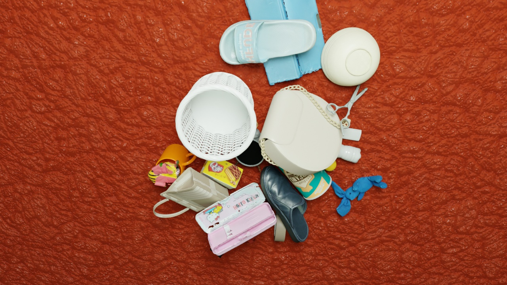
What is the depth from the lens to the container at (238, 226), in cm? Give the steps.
Edge pixels: (210, 247), (273, 211)
Physical size across the view ≈ 22.3 cm
Apparent size = √((273 - 210)² + (247 - 211)²) = 73 px
Focal length ≈ 360 px
Distance = focal length × physical size / apparent size = 360 × 22.3 / 73 = 110.0 cm
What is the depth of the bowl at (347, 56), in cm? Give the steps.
Edge pixels: (320, 57), (380, 57)
Physical size across the view ≈ 15.0 cm
Apparent size = 380 - 320 = 60 px
Distance = focal length × physical size / apparent size = 360 × 15.0 / 60 = 90.0 cm
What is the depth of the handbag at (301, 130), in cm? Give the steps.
Edge pixels: (299, 85), (299, 175)
Physical size across the view ≈ 23.3 cm
Apparent size = 175 - 85 = 90 px
Distance = focal length × physical size / apparent size = 360 × 23.3 / 90 = 93.2 cm
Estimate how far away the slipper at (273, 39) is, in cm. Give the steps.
Edge pixels: (219, 43), (316, 38)
Physical size across the view ≈ 23.4 cm
Apparent size = √((316 - 219)² + (43 - 38)²) = 97 px
Distance = focal length × physical size / apparent size = 360 × 23.4 / 97 = 86.8 cm
